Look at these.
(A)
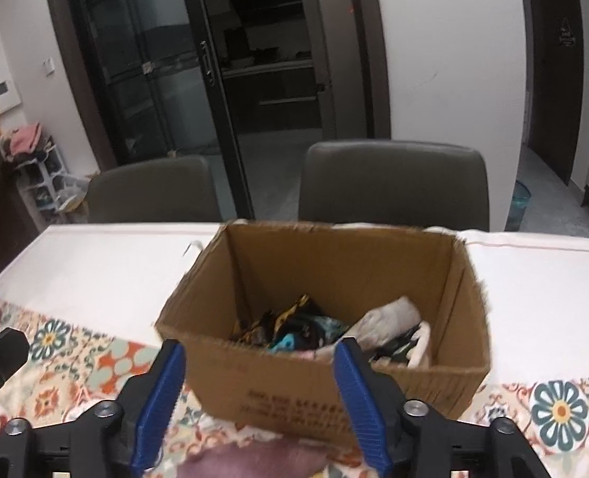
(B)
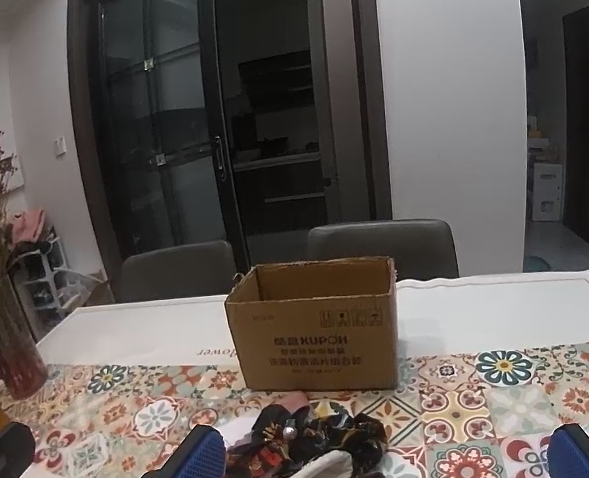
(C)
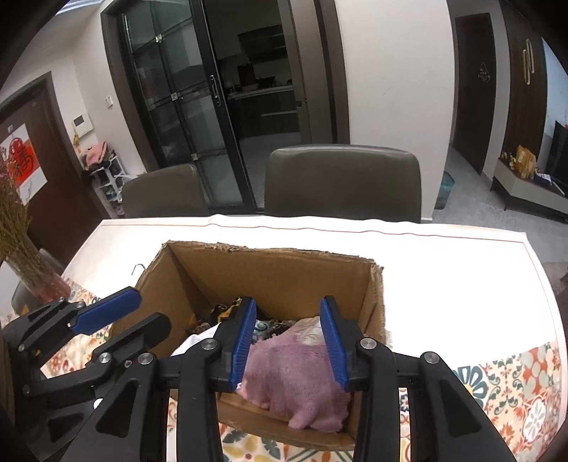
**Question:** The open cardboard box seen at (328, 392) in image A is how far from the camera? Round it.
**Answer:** 0.2 meters

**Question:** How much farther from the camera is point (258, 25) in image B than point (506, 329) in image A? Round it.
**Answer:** 3.1 meters

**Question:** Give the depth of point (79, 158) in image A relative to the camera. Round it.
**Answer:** 1.6 meters

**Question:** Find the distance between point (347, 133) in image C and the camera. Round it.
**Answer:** 1.0 meters

